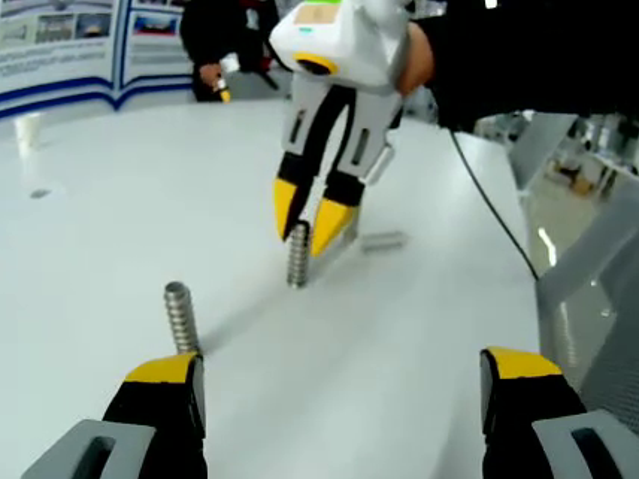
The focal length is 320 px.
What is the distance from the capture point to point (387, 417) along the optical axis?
0.543ft

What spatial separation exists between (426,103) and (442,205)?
3.265 metres

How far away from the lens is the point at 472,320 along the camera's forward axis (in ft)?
0.810

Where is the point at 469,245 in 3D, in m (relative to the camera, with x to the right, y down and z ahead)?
(0.188, 0.011, 0.367)

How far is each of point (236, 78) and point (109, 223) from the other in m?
1.279

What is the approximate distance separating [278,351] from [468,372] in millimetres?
135

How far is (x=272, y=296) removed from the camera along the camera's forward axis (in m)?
0.251

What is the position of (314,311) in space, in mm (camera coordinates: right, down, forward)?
(-4, 56, 243)

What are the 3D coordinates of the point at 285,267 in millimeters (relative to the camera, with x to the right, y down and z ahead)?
(-31, 26, 287)

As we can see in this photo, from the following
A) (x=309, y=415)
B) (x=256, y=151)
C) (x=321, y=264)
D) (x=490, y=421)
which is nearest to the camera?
(x=490, y=421)

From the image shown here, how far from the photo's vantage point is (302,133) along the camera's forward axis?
8.76 inches

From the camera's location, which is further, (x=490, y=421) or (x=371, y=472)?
(x=371, y=472)

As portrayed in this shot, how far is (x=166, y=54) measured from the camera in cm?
186.4

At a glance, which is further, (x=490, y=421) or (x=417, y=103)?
(x=417, y=103)

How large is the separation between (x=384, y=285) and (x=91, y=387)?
0.813 feet

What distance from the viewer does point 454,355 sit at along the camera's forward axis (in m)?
0.211

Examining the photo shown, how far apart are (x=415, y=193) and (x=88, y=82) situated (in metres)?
2.134

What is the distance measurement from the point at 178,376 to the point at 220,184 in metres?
0.378

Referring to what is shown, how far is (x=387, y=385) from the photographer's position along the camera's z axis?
7.34 inches

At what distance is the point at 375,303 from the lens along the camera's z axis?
25.8 cm

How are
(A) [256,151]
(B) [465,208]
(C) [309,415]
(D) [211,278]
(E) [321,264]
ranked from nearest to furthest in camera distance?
1. (C) [309,415]
2. (D) [211,278]
3. (E) [321,264]
4. (B) [465,208]
5. (A) [256,151]

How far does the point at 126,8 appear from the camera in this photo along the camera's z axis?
1.382 metres

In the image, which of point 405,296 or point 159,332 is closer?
point 159,332
